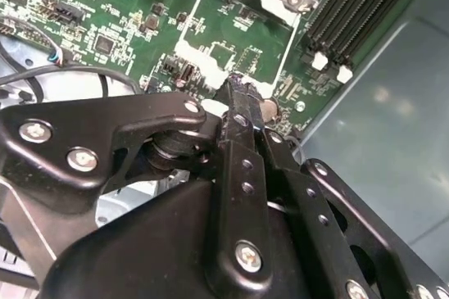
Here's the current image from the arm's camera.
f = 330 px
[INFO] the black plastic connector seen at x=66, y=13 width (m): 0.018
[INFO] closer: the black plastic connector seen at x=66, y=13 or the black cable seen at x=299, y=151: black plastic connector
